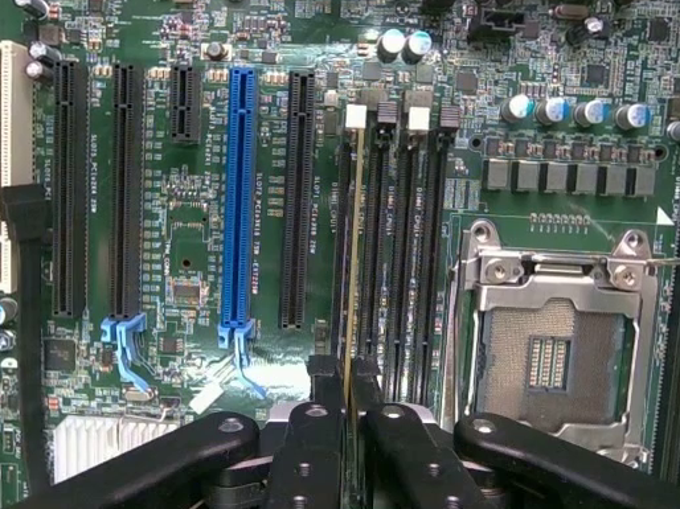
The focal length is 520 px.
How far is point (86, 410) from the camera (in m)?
0.198
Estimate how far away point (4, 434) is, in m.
0.199
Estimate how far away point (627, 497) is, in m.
0.079
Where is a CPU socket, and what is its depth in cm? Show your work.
Position in the image: (549, 352)
Opposite edges: (471, 336), (651, 347)
Apparent span = sqrt((651 - 471)**2 + (347 - 336)**2) = 180 px
True span ~ 6.8 cm
Depth = focal length * true span / apparent span = 520 * 6.8 / 180 = 19.6 cm
